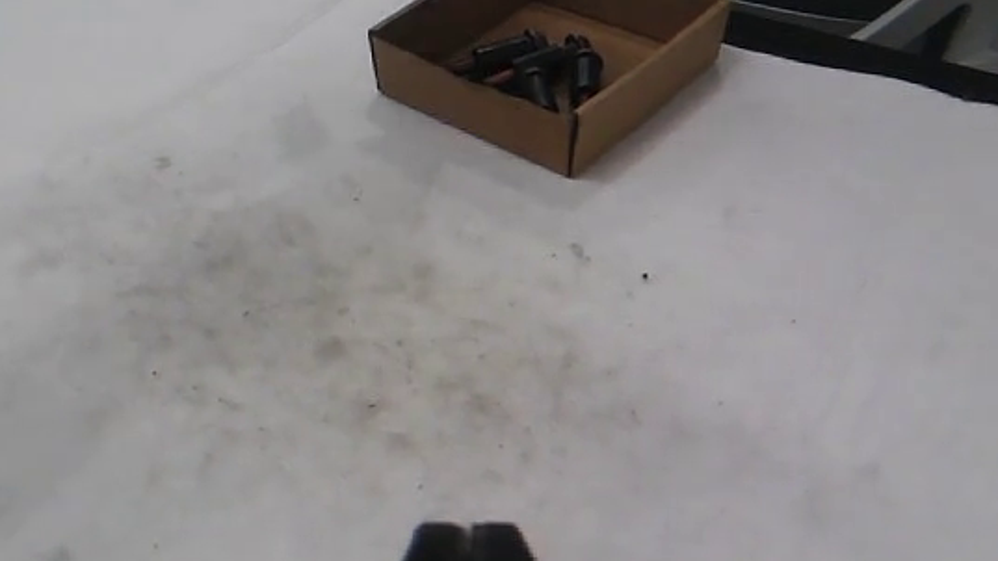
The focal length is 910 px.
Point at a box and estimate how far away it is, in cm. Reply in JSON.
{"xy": [617, 114], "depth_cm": 49.8}
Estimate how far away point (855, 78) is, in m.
0.547
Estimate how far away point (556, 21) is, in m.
0.603
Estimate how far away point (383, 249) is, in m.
0.464
